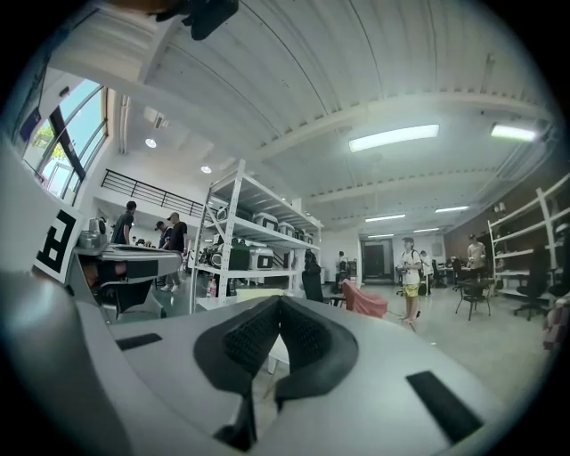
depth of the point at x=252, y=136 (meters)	1.75
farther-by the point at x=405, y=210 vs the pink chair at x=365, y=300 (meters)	1.87
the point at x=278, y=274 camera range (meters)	1.36
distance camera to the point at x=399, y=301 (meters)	2.91
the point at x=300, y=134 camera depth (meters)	1.53
